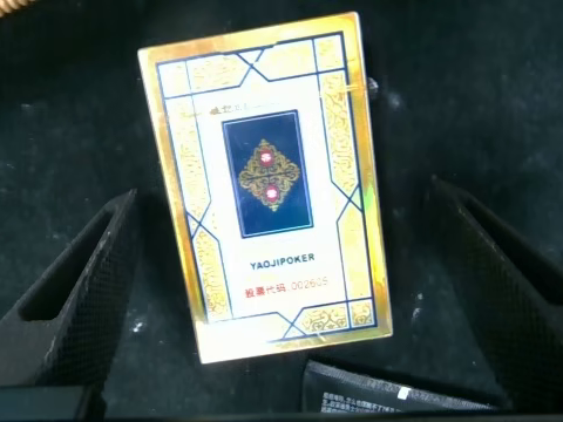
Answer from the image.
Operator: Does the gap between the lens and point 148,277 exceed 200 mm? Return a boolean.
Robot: false
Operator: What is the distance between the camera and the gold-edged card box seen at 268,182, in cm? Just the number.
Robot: 10.6
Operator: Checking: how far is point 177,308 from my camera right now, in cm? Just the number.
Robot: 12.7
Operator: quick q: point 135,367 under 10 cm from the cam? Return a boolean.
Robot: false
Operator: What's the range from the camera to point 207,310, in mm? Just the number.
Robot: 110
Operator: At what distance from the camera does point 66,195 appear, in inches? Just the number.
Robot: 4.6
